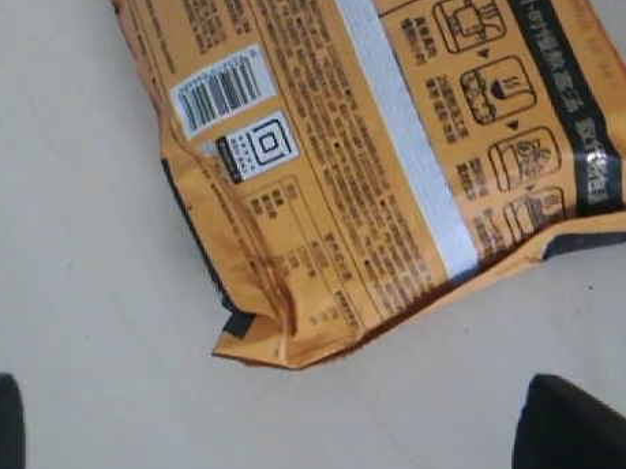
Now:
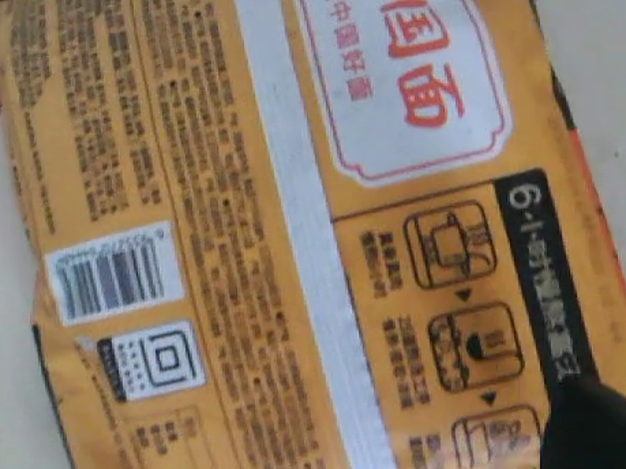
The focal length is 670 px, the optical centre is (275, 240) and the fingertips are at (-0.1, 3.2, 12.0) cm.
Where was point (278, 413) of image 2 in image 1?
[356, 167]
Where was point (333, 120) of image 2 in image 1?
out of view
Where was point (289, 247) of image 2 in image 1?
[349, 41]
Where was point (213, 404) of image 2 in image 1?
[306, 169]
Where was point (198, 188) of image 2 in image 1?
[277, 14]
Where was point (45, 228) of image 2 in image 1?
[167, 71]
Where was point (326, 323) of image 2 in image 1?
[383, 90]
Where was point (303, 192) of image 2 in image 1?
[354, 0]
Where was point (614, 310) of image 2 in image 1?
[601, 55]
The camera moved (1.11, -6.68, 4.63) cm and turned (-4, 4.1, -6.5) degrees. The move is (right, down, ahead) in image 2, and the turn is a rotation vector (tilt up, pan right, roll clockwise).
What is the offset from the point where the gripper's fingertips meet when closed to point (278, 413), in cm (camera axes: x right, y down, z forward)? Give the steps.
Match in image 1: (356, 167)
Lens distortion: small
With the camera's turn undone = (356, 167) rotated by (4, -4.1, 6.5) degrees = (319, 127)
Parallax in y = 127 - 413 = -286 px
Pixels from centre = 127 - 240 = -113 px
Depth = (focal length * move down - pixels from centre * move ahead) / parallax = (670 * (-6.68) - (-113) * 4.63) / (-286) = (-4475.6 - (-523.19)) / (-286) = -3952.41 / (-286) = 13.8 cm
Right of the camera = (x - centre x) * depth / focal length = (278 - 275) * 13.8 / 670 = 0.1 cm
Down from the camera = (y - centre y) * depth / focal length = (413 - 240) * 13.8 / 670 = 3.6 cm
From the fingertips = (right, down, depth) - fingertips = (0.1, 3.6, 13.8) - (-0.1, 3.2, 12.0) = (0.2, 0.4, 1.8) cm
Between the fingers? no
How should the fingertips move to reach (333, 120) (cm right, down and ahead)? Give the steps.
Match in image 1: out of view, so can't triangulate
Depth: about 13.5 cm
Right of the camera = (x - centre x) * depth / focal length = (333 - 275) * 13.5 / 670 = 1.2 cm
Down from the camera = (y - centre y) * depth / focal length = (120 - 240) * 13.5 / 670 = -2.4 cm
From the fingertips = (right, down, depth) - fingertips = (1.2, -2.4, 13.5) - (-0.1, 3.2, 12.0) = (1.3, -5.6, 1.5) cm
Between the fingers? no
